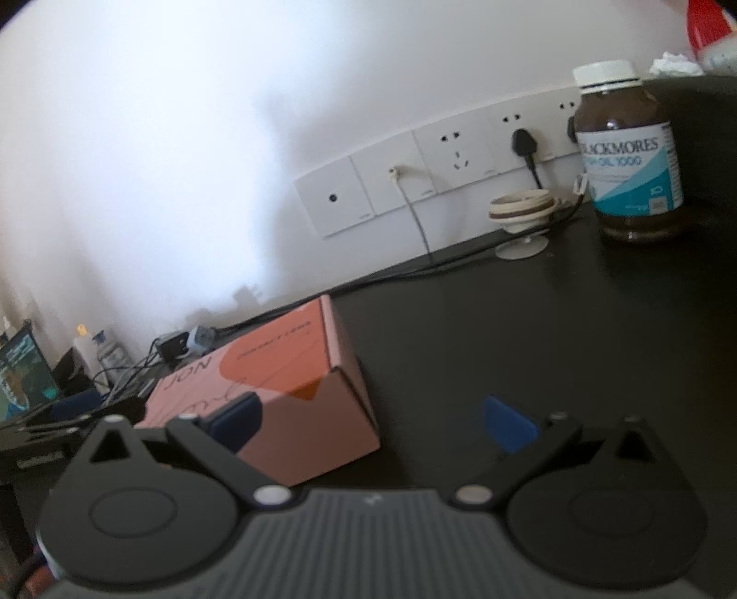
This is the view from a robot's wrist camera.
how far away is point (511, 340) from the camera in this shot
Measure in cm. 22.1 cm
Measure point (511, 340) to point (546, 454), straight line. Measure in cm. 16.6 cm
How far off is point (302, 350) from point (408, 441)? Measure in cm. 7.9 cm
9.6 cm: is point (302, 350) farther than that from the camera? Yep
Where along the depth axis is point (626, 340), counting from the camera? Measure in cm. 16.6 cm
Judging from the image, how far is point (549, 179) from point (402, 425)? Measure in cm. 37.0 cm
whats closer to the camera point (402, 425) or point (549, 179) Point (402, 425)
